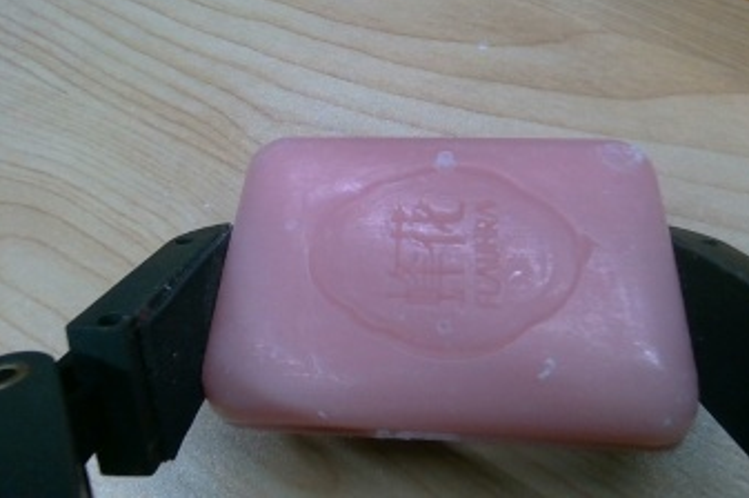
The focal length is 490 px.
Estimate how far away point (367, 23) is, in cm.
14.1
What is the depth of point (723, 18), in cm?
13.4
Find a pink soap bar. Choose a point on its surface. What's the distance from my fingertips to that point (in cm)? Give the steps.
Where the fingertips would meet: at (435, 259), depth ≈ 11.2 cm
Pink soap bar: at (447, 292), depth ≈ 7.1 cm
Forward = object depth − fingertip depth = 7.1 − 11.2 = -4.1 cm
Right of the fingertips ≈ -0.1 cm
Down from the fingertips ≈ 0.2 cm
Straight-line distance = √(forward² + right² + down²) = √((-4.1)² + (-0.1)² + 0.2²) = 4.1 cm
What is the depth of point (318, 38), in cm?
14.0
